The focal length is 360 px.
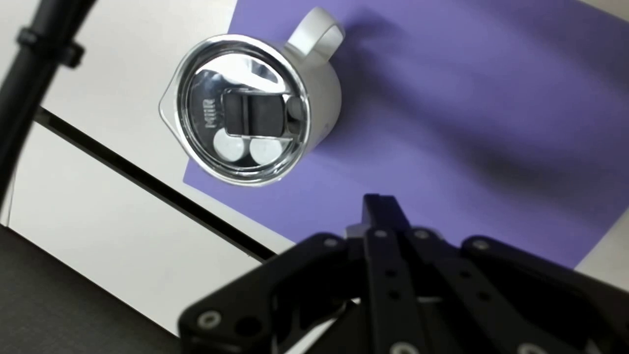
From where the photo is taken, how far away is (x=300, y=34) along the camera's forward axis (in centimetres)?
19.8

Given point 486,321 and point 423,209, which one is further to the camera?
point 423,209

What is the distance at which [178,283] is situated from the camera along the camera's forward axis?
39.4cm

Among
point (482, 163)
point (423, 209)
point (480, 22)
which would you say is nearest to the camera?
point (480, 22)

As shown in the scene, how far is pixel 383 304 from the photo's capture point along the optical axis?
8.5cm

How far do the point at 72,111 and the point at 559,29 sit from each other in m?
0.416

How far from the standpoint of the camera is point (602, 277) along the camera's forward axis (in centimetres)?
28.1

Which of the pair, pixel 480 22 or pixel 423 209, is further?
pixel 423 209

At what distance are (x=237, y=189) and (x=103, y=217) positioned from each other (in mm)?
168

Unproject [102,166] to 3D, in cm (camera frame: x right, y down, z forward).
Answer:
(-21.7, -1.3, 36.7)

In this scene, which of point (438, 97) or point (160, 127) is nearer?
point (438, 97)

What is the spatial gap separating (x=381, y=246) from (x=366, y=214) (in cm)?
3.7

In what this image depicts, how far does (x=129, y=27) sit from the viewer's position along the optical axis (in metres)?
0.310

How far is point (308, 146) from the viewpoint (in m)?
0.207

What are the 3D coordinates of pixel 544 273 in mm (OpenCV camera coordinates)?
(67, 28, 105)

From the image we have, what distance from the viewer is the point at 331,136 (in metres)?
0.295

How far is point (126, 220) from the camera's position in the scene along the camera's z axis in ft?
1.255

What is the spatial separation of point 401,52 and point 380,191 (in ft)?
0.358

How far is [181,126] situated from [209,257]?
0.192 metres

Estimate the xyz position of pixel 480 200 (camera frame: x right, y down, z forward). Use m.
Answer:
(0.129, 0.017, 0.283)

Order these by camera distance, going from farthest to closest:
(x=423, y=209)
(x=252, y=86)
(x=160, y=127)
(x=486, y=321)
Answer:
(x=160, y=127)
(x=423, y=209)
(x=252, y=86)
(x=486, y=321)

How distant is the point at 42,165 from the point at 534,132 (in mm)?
468

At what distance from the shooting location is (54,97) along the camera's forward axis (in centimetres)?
35.4
